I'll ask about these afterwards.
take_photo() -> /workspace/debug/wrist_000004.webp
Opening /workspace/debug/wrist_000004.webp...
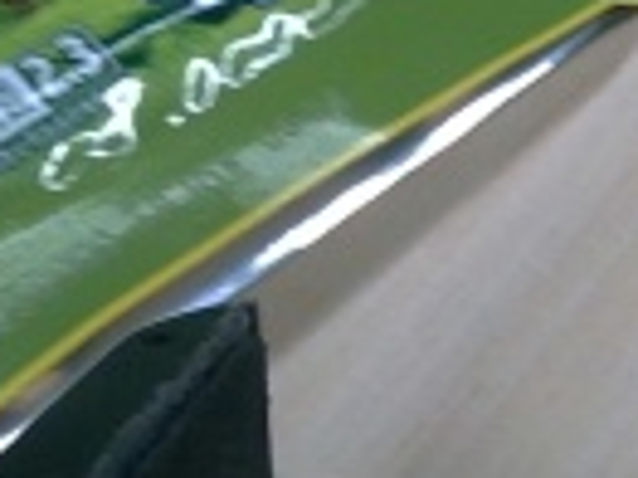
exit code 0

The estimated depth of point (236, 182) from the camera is 4.9 inches.
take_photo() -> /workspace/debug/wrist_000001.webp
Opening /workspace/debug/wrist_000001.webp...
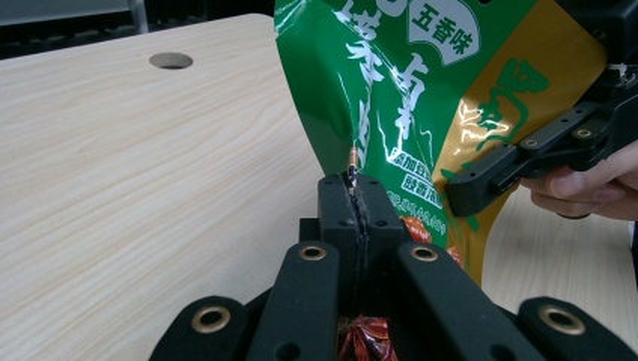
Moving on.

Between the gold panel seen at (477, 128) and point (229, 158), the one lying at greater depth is point (229, 158).
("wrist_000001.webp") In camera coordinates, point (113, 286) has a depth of 7.6 inches.
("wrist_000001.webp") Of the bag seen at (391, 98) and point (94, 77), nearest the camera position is the bag seen at (391, 98).
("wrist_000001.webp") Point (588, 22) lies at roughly 7.3 inches from the camera.
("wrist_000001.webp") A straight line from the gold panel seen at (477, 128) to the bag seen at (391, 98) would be 2.8 inches long.
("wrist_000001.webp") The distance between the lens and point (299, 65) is 4.7 inches.
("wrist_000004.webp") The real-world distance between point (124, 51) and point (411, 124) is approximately 1.3 inches.
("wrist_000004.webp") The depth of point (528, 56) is 5.5 inches.
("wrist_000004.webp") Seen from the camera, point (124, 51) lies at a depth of 5.2 inches.
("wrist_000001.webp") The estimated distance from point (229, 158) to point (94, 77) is 7.5 inches.
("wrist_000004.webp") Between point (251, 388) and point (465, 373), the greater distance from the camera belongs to point (465, 373).
